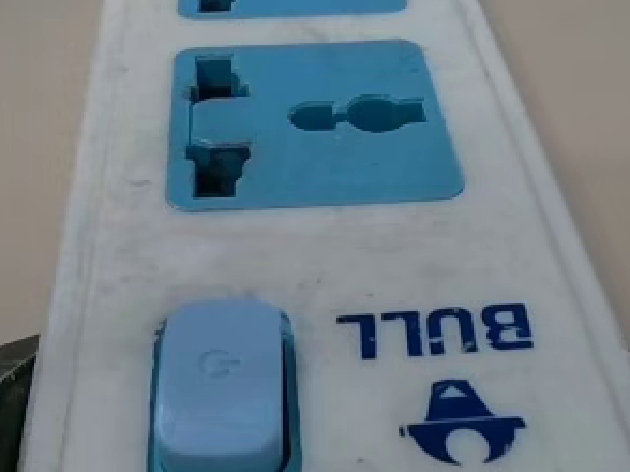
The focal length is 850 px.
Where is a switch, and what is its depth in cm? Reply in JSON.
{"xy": [221, 423], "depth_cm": 6.7}
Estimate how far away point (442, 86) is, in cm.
10.3
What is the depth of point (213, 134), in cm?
9.7
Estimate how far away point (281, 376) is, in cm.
7.0
